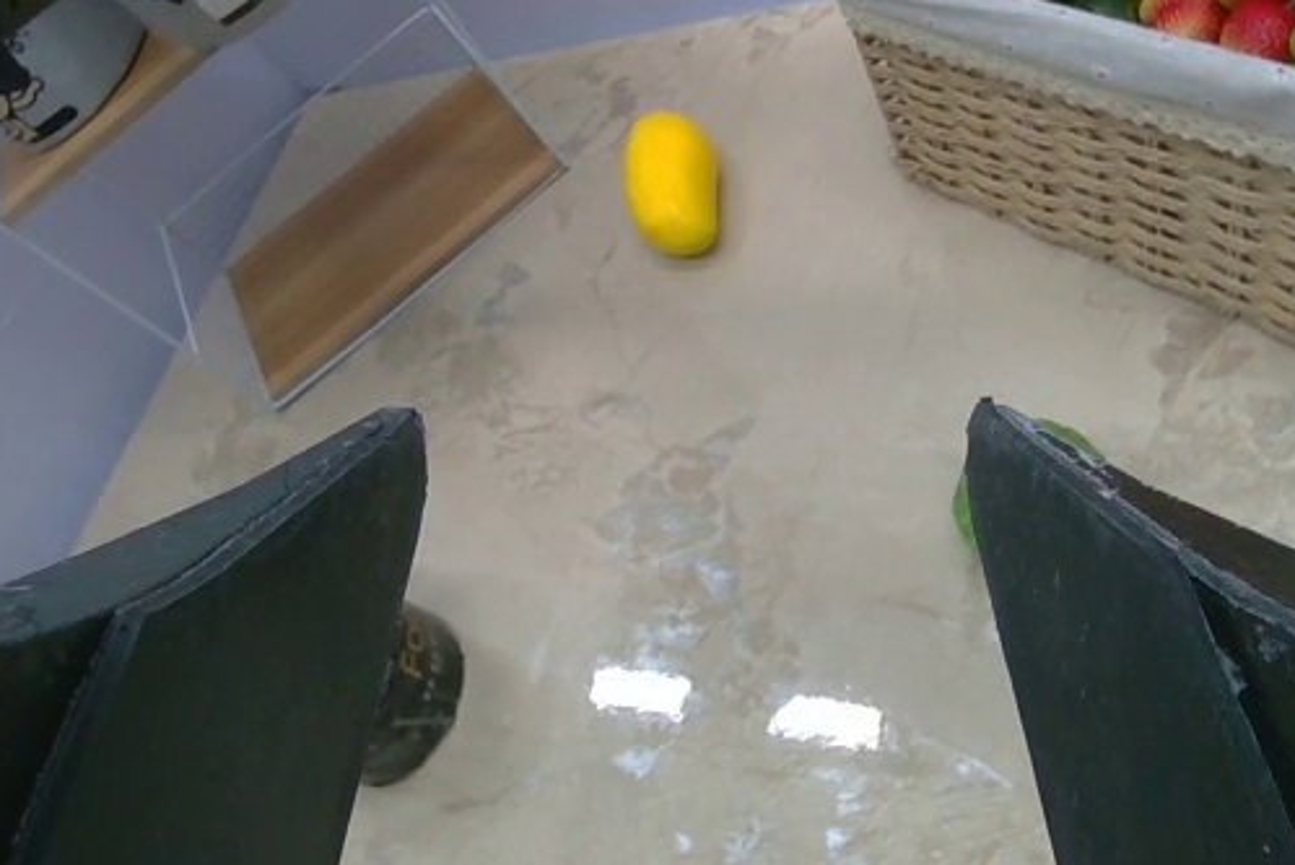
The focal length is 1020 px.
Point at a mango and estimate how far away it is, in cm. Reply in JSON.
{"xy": [676, 180], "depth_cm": 67.5}
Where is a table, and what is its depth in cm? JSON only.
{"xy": [888, 445], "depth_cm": 56.1}
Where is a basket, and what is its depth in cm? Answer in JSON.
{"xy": [1200, 211], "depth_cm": 47.1}
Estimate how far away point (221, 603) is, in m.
0.09
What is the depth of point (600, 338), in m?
0.69
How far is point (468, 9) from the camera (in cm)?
91.0
